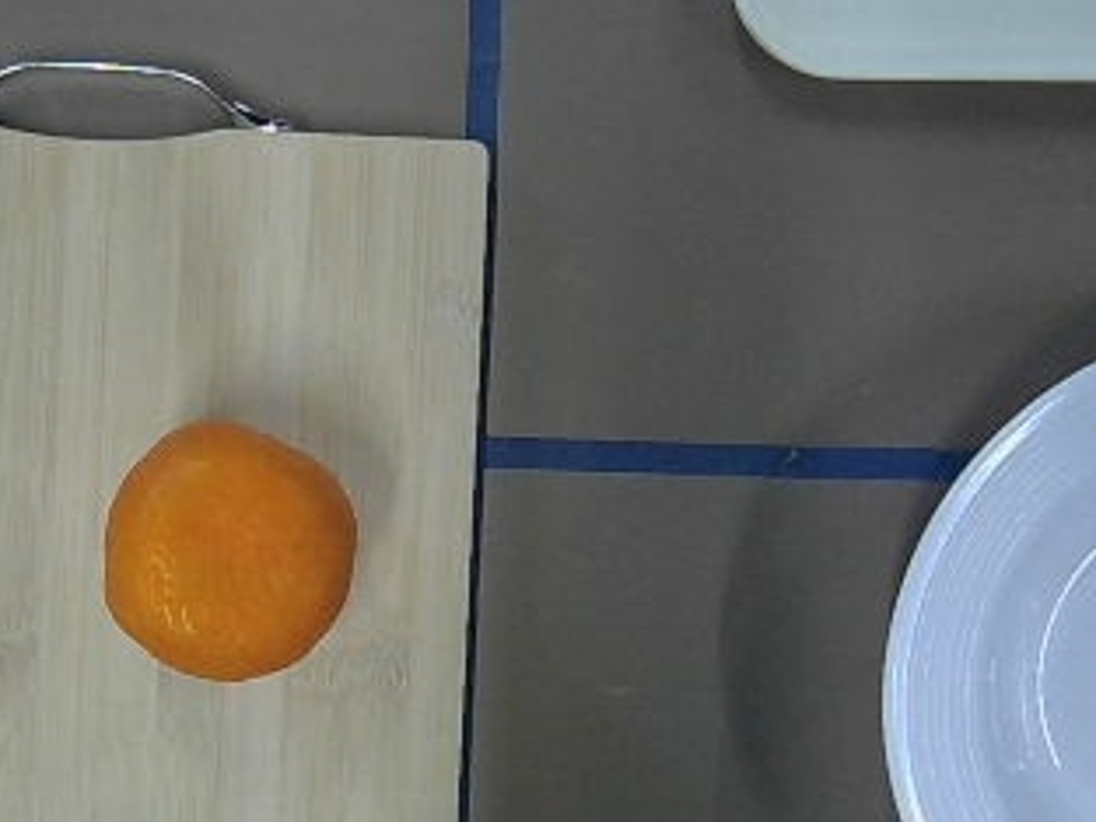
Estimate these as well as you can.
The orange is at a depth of 43.4 cm.
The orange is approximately 6.7 cm in width.
